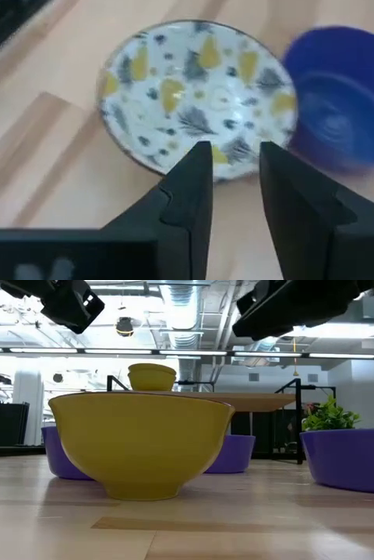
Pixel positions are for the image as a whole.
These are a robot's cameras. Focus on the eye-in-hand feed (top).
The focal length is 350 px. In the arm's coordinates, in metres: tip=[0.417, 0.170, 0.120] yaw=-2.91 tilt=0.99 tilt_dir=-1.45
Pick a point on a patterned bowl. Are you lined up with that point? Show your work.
Patterned bowl: at (195, 102)
Going straight down, the gripper lands at: (185, 248)
Error right in the picture: about 0.003 m
Error up in the picture: about 0.099 m
Picture right, in the arm's axes = (cos(yaw), sin(yaw)) = (cos(-2.91), sin(-2.91)) = (-0.973, -0.230)
Picture up, in the arm's axes = (-sin(yaw), cos(yaw)) = (0.230, -0.973)
Move = error right * picture right + error up * picture up = 0.003 * (-0.973, -0.230) + 0.099 * (0.230, -0.973) = (0.020, -0.097) m
Target = tip + move = (0.417, 0.170) + (0.020, -0.097) = (0.437, 0.073) m
Distance to move = sqrt(0.020^2 + (-0.097)^2) = 0.099 m
Lined up (within 0.02 m)? 0.099 >= 0.02, so no
